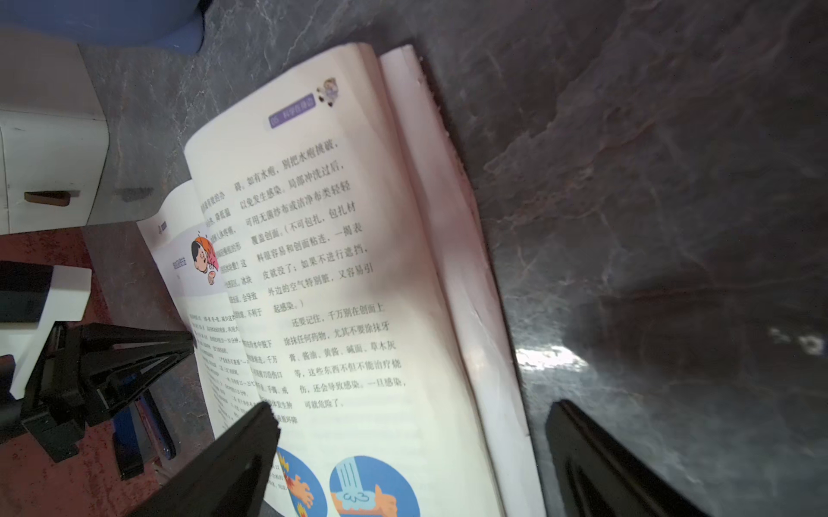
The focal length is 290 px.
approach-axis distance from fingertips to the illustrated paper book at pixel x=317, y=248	58 mm
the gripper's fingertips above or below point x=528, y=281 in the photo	below
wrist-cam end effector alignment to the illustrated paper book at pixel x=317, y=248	left 43 mm / up 30 mm
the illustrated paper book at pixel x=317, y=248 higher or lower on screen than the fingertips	higher
